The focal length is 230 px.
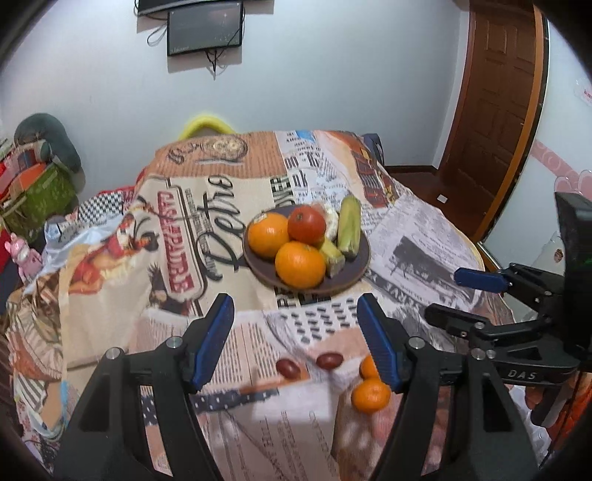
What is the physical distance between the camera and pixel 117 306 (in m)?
0.230

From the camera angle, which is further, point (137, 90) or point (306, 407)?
point (137, 90)

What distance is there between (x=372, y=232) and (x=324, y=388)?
278 mm

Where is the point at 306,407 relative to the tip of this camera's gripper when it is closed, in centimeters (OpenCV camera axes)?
(1.0, 13.2, 4.8)

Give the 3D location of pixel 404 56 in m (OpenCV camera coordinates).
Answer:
(0.802, -1.344, 1.134)

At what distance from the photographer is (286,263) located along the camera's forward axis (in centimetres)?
26.5

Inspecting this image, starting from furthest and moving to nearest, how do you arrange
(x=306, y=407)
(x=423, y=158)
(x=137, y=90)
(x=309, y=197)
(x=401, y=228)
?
(x=423, y=158) > (x=137, y=90) > (x=309, y=197) > (x=401, y=228) > (x=306, y=407)

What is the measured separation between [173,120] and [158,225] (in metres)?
1.042

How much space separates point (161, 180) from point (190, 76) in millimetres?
929

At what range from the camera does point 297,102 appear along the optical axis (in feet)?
4.034

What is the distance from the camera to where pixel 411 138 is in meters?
1.698

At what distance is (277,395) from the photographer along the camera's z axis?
18.9 centimetres

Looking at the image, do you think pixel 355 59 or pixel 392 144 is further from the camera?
pixel 392 144

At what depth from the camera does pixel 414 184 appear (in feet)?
5.961

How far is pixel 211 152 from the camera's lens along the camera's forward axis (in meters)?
0.521

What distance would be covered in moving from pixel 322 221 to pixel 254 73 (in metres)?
1.194

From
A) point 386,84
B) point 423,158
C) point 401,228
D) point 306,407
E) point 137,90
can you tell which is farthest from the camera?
point 423,158

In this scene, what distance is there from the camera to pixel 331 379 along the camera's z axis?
0.205m

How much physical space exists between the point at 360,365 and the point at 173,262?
0.291m

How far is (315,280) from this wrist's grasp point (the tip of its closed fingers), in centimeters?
14.2

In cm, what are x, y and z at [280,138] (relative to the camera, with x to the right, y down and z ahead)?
(-4.8, -29.6, 63.0)

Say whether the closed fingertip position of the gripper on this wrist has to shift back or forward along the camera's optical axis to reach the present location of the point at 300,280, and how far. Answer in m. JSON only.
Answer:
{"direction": "forward", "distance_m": 0.133}

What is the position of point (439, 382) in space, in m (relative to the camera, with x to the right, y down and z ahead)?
(0.046, 0.046, 0.051)

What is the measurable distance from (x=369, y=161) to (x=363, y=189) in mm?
196

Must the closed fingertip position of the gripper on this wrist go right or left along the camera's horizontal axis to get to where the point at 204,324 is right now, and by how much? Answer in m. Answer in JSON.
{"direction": "left", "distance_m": 0.039}

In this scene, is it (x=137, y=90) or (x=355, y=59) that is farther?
(x=355, y=59)

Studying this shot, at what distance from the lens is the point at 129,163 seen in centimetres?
106.9
